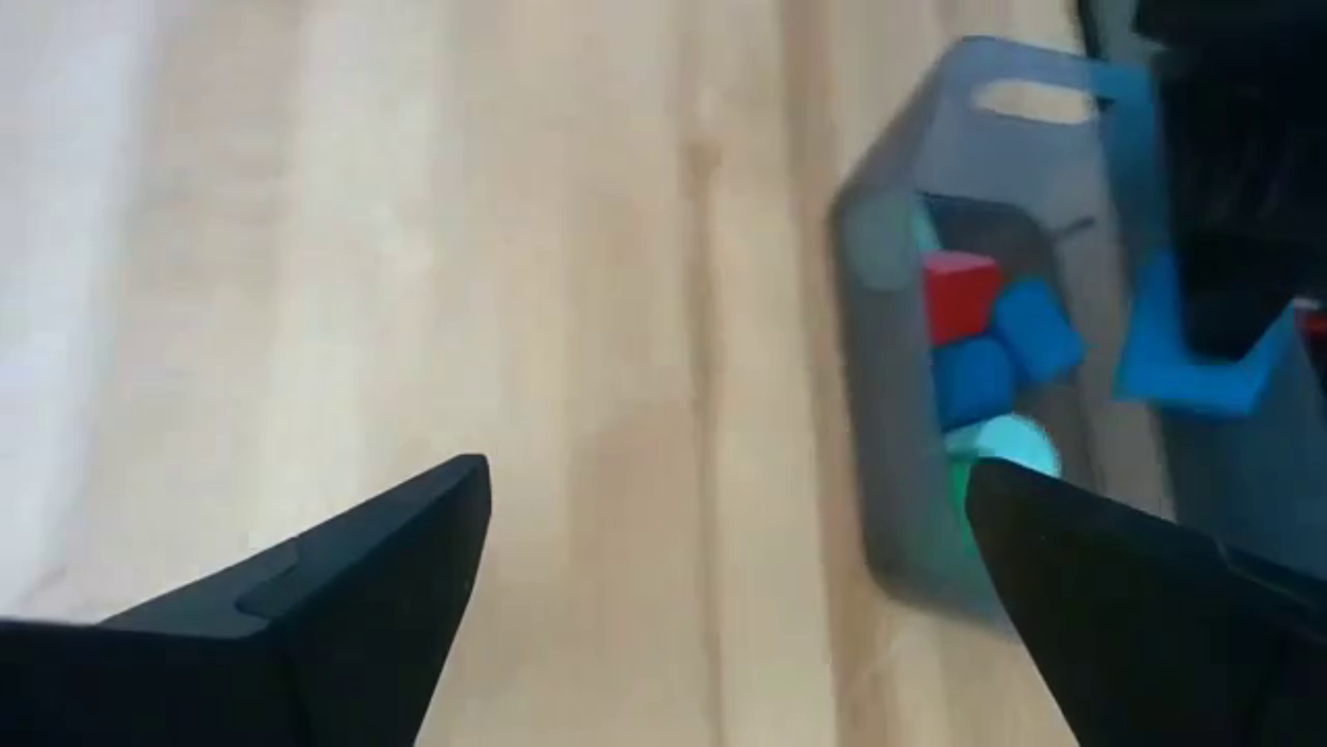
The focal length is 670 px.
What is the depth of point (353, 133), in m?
0.231
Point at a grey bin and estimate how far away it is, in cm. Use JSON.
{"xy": [1039, 194], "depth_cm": 31.7}
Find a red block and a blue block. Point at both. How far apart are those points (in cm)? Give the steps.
Red block: at (965, 279), depth ≈ 25.5 cm
Blue block: at (1029, 324), depth ≈ 26.9 cm
Gap in the image plane ≈ 3.6 cm
Depth gap = 26.9 - 25.5 = 1.4 cm
Straight-line distance = sqrt(gap in the image plane^2 + depth gap^2) = sqrt(3.6^2 + 1.4^2) = 3.9 cm
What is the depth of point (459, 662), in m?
0.202
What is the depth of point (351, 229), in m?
0.223
